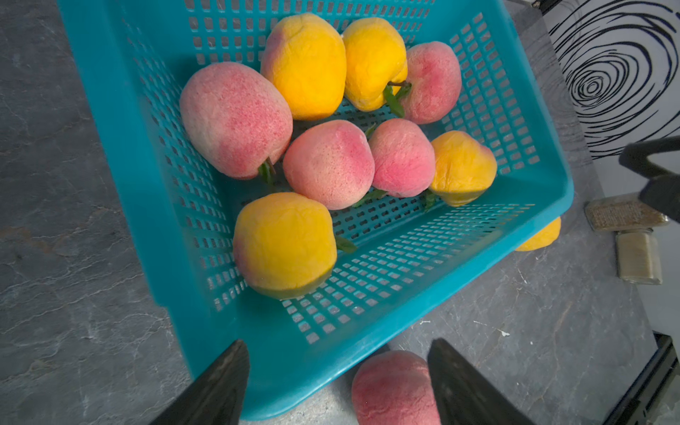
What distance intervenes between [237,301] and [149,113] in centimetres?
10.6

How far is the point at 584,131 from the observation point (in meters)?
0.542

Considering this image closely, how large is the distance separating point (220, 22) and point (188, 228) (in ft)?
0.537

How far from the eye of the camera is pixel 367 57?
0.707ft

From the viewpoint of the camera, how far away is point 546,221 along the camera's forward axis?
21.4 cm

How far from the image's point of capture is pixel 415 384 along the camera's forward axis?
184mm

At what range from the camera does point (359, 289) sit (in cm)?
16.8

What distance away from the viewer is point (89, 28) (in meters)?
0.105

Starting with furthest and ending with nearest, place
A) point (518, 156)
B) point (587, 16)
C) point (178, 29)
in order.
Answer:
point (587, 16) → point (518, 156) → point (178, 29)

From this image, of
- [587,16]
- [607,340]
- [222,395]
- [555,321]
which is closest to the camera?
[222,395]

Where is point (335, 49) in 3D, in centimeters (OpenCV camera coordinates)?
(-0.2, -12.6, 19.4)

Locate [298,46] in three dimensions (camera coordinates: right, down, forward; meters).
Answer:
(-0.030, -0.121, 0.182)

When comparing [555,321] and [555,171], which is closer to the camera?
[555,171]

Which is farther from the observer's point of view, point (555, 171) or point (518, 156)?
point (518, 156)

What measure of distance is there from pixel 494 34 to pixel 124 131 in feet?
1.109

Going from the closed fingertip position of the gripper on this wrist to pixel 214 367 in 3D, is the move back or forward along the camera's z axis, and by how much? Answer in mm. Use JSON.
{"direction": "back", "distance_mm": 18}

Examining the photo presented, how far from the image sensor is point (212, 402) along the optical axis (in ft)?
0.222

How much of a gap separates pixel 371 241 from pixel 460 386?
0.584 ft

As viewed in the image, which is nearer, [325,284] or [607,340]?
[325,284]

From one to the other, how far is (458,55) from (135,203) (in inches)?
13.51

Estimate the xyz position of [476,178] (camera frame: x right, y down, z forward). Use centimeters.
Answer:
(14.1, -3.4, 24.2)

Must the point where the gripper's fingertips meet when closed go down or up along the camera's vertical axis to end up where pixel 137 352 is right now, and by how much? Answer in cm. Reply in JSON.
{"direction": "down", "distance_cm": 4.2}

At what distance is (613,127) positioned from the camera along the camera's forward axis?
1.653 ft

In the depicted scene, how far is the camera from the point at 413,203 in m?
0.286

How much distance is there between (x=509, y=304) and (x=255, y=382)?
351 mm

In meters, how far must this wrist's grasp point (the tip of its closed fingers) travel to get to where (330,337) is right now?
0.036

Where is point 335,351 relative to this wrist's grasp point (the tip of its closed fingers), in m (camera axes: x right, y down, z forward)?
(-0.001, 0.014, 0.024)
